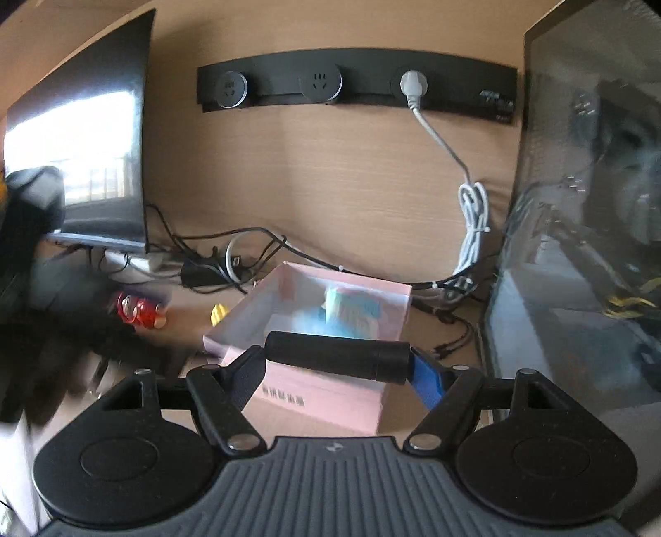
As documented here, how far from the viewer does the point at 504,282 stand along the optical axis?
1.126 feet

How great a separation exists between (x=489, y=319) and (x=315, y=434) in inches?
10.69

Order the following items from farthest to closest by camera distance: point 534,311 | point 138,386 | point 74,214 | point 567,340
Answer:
point 74,214 > point 534,311 > point 567,340 > point 138,386

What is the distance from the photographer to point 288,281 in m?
0.47

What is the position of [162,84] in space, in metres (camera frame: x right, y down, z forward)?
(-0.333, -0.379, 0.435)

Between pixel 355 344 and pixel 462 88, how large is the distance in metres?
0.37

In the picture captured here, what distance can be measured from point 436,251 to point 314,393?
0.29 m

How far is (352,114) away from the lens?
395mm

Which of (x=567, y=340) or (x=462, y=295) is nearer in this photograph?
(x=567, y=340)

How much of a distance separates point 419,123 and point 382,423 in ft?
1.25

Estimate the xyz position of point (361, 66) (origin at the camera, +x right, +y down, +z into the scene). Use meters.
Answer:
(0.036, -0.293, 0.345)

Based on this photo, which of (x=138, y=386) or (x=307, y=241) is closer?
(x=138, y=386)

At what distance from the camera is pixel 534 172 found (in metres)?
0.26

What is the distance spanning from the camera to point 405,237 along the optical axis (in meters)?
0.46

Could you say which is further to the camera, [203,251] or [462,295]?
[203,251]

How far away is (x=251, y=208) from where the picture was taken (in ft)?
1.69

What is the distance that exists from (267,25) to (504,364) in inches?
22.52

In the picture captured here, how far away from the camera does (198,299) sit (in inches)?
19.14

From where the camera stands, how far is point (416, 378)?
117 mm

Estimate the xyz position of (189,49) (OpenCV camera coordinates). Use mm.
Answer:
(-263, -419, 391)

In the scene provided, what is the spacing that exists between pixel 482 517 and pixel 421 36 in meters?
0.47

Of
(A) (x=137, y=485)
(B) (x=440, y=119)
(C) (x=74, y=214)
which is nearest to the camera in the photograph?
(A) (x=137, y=485)

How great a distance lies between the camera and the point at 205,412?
6.7cm
